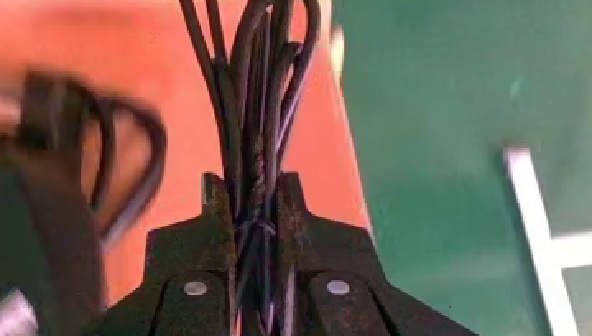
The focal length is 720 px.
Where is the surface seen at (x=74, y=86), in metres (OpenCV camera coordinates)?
(-0.096, -0.035, 0.303)

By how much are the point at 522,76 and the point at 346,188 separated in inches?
9.01

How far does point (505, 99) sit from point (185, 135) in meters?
0.264

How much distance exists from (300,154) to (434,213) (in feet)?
0.405

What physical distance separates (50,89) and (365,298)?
21.6 centimetres

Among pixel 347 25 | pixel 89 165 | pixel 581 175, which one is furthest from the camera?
pixel 581 175

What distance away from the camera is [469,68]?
0.507 m

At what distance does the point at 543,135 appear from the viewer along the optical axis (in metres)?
0.537

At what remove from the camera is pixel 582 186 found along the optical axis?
548mm

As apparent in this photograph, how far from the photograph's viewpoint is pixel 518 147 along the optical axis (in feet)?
1.696

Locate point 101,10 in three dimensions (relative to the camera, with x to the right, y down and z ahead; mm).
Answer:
(-94, -76, 338)

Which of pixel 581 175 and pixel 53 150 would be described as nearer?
pixel 53 150

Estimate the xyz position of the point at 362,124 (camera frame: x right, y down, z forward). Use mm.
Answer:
(38, -26, 433)

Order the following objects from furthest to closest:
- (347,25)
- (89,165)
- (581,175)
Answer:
1. (581,175)
2. (347,25)
3. (89,165)

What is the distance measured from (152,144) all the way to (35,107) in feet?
0.197

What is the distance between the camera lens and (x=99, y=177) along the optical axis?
30.7 centimetres

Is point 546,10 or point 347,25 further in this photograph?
point 546,10

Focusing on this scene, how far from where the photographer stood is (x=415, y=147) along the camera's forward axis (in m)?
0.455

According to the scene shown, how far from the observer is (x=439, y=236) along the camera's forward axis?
448 mm

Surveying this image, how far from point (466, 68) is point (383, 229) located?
0.146 m

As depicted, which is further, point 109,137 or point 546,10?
point 546,10

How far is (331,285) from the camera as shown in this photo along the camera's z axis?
0.114 m

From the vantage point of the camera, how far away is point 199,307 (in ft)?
0.350
